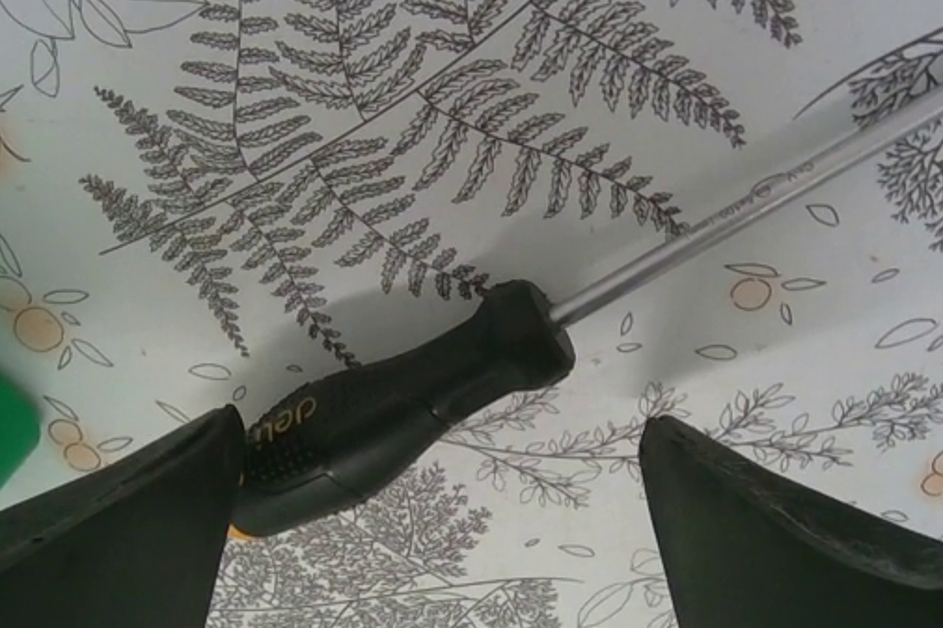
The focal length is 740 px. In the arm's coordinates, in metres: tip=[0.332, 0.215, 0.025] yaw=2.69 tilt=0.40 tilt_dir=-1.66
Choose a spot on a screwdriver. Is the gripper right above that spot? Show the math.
Screwdriver: pixel (390, 416)
Where the gripper would land: (438, 430)
Gap right in the image ≈ -0.008 m
Gap up in the image ≈ 0.006 m
Image right, in the arm's axes = (cos(yaw), sin(yaw)) = (cos(2.69), sin(2.69)) = (-0.900, 0.436)
Image up, in the arm's axes = (-sin(yaw), cos(yaw)) = (-0.436, -0.900)
Move = gap right × image right + gap up × image up = -0.008 × (-0.900, 0.436) + 0.006 × (-0.436, -0.900) = (0.005, -0.009) m
New position = tip + move = (0.332, 0.215) + (0.005, -0.009) = (0.337, 0.206) m
Length of the move = √(0.005² + (-0.009)²) = 0.010 m
Lined up (within 0.02 m)? 0.010 < 0.02, so yes
